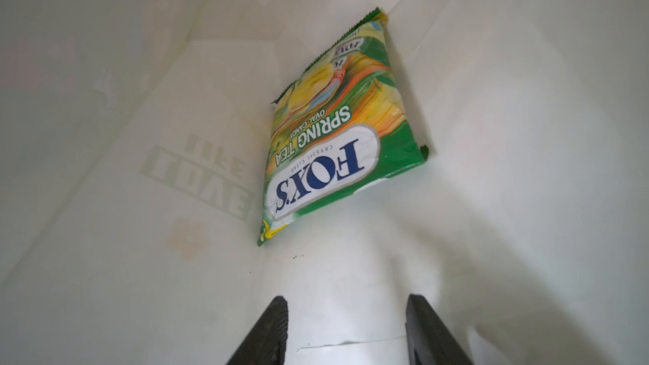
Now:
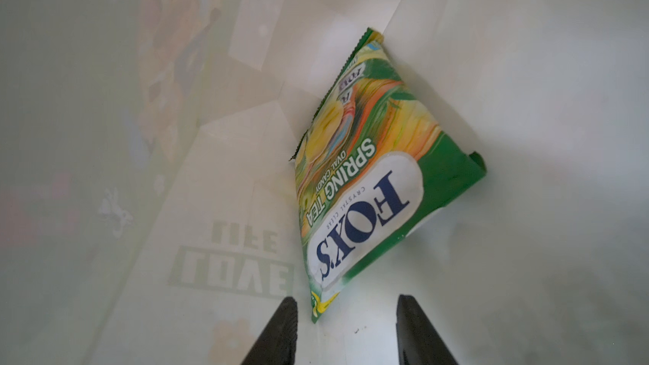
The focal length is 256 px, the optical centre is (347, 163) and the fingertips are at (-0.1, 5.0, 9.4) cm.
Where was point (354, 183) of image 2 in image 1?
[325, 140]
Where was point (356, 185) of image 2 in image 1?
[326, 142]
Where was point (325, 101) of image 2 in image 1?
[319, 60]
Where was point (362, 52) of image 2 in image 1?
[365, 27]
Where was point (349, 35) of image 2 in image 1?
[356, 5]
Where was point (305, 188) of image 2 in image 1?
[280, 132]
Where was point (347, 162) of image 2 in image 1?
[323, 120]
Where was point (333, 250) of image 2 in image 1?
[291, 190]
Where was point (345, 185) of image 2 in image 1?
[316, 139]
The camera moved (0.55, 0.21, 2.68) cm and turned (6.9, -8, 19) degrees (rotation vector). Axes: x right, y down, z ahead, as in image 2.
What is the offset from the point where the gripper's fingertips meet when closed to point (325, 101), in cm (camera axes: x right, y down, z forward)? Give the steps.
In image 1: (319, 60)
Lens distortion: small
With the camera's turn undone = (319, 60) rotated by (-6.9, 8, -19) degrees = (329, 103)
Disparity in x = 329 - 325 = 4 px, too small to triangulate
Estimated depth: about 20.7 cm
Right of the camera: about -1.8 cm
Down from the camera: about -4.7 cm
From the fingertips = (right, down, depth) - fingertips = (-1.8, -4.7, 20.7) - (-0.1, 5.0, 9.4) = (-1.7, -9.7, 11.3) cm
If I closed now, would that point be between the fingertips? no
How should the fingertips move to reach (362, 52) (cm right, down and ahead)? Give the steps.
In image 1: (365, 27)
Lens distortion: small
With the camera's turn undone = (365, 27) rotated by (-6.9, 8, -19) degrees = (360, 59)
Disparity in y = 59 - 52 = 7 px, too small to triangulate
Estimated depth: about 18.0 cm
Right of the camera: about 1.1 cm
Down from the camera: about -7.3 cm
From the fingertips = (right, down, depth) - fingertips = (1.1, -7.3, 18.0) - (-0.1, 5.0, 9.4) = (1.2, -12.3, 8.6) cm
If I closed now, would that point be between the fingertips? no
